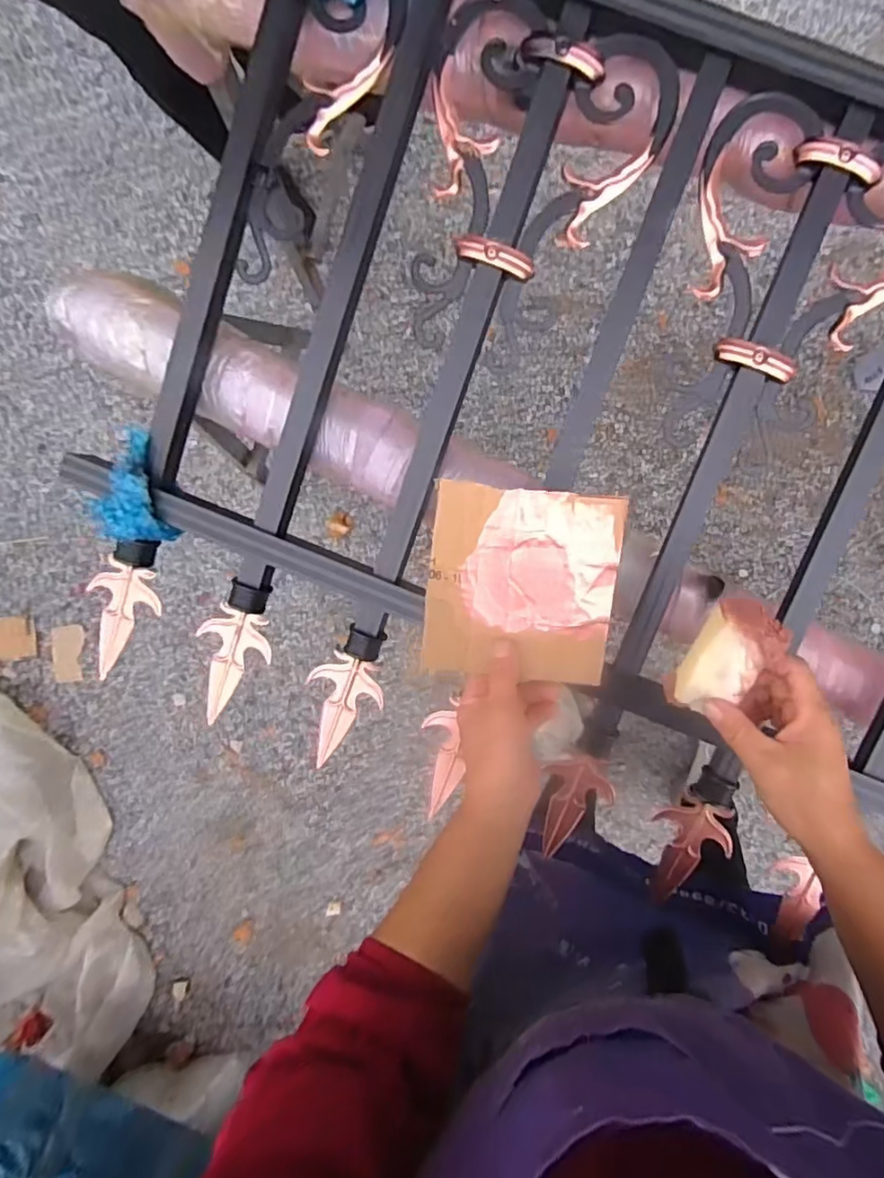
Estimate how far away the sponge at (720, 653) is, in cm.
42.3
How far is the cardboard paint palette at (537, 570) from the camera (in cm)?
49.4
